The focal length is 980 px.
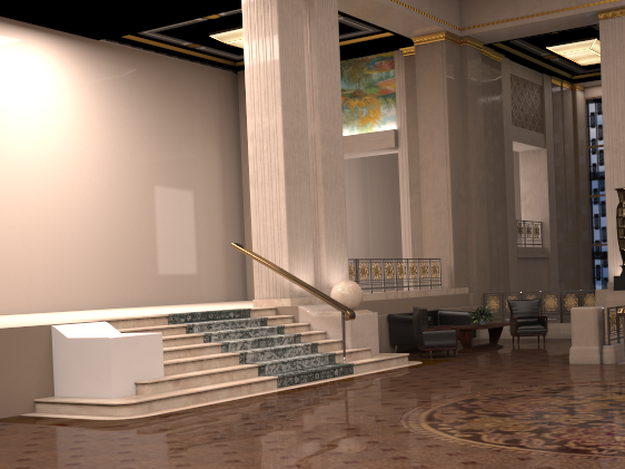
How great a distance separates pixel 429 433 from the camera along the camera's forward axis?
8207mm

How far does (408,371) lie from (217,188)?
10134 millimetres

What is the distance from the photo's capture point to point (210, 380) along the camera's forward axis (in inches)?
464

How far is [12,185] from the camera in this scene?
18.2m

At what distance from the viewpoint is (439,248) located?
20.3 metres

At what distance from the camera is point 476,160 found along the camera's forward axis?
20871mm

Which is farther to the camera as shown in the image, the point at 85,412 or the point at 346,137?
the point at 346,137

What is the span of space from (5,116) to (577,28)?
37.6 feet

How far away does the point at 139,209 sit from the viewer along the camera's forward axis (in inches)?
817

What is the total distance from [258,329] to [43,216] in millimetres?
6533

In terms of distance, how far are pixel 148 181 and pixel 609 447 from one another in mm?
15216

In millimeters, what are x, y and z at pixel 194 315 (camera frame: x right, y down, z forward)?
(-1669, 1151, 13869)

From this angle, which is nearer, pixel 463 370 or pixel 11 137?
pixel 463 370

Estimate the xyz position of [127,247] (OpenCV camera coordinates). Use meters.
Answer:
(-3.81, 0.29, 20.38)

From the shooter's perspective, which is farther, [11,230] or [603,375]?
[11,230]

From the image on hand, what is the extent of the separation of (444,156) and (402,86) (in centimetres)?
232

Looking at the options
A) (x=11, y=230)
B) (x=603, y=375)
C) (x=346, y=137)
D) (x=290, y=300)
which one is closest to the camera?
(x=603, y=375)

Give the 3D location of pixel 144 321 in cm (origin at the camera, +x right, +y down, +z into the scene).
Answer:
(-223, 116, 1307)

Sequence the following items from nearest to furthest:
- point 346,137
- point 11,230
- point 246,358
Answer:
point 246,358, point 11,230, point 346,137

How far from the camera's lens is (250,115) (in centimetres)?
1584

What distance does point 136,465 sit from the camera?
7.34 meters

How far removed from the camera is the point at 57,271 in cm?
1883

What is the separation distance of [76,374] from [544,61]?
1663 centimetres
